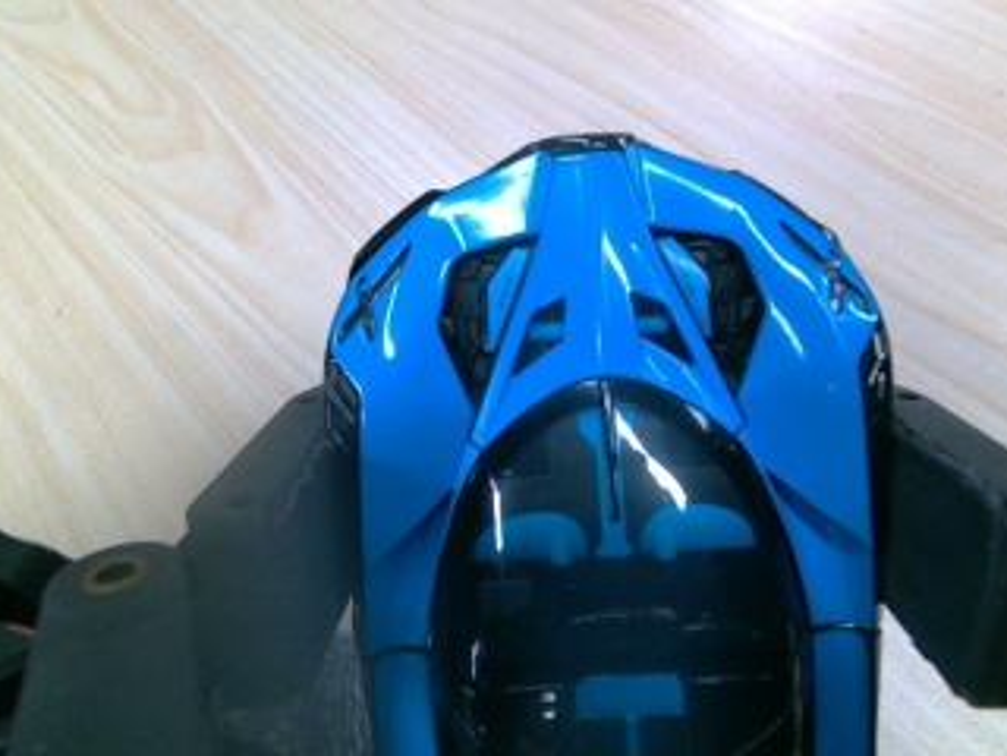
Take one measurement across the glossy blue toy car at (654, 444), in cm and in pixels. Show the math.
True span ≈ 5.6 cm
Edge pixels: (344, 446), (873, 443)
Apparent span = √((873 - 344)² + (446 - 443)²) = 529 px
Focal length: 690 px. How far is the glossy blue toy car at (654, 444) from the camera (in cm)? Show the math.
Depth = focal length · true span / apparent span = 690 · 5.6 / 529 = 7.3 cm
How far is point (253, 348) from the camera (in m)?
0.230
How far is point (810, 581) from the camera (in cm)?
6.8
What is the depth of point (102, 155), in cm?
27.8
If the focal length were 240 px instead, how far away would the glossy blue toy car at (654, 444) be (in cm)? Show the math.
Depth = focal length · true span / apparent span = 240 · 5.6 / 529 = 2.5 cm
